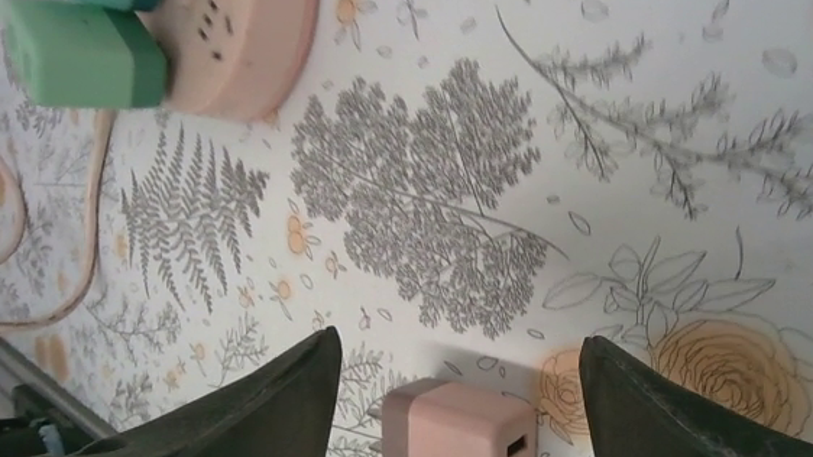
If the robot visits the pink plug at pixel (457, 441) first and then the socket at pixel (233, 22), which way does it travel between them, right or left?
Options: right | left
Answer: left
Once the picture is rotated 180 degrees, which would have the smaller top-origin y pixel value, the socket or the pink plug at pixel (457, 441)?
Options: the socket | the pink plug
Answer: the pink plug
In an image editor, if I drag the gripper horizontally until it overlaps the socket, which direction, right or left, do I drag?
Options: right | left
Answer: left
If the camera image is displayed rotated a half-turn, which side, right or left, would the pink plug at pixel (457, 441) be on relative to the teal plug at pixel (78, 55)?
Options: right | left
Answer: left
